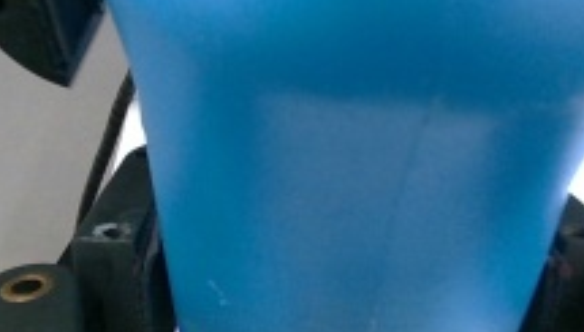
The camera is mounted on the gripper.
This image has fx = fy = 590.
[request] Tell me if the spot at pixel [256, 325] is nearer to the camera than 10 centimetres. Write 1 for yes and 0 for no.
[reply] 1
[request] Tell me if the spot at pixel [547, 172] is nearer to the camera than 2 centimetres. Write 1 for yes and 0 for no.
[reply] 0
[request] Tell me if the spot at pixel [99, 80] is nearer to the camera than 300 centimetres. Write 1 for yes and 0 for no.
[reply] 1
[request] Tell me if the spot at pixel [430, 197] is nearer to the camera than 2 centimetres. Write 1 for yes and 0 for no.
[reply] 0
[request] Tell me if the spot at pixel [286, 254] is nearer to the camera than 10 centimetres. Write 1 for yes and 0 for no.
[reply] 1
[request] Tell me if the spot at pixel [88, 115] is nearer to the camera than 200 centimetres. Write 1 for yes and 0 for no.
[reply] 1
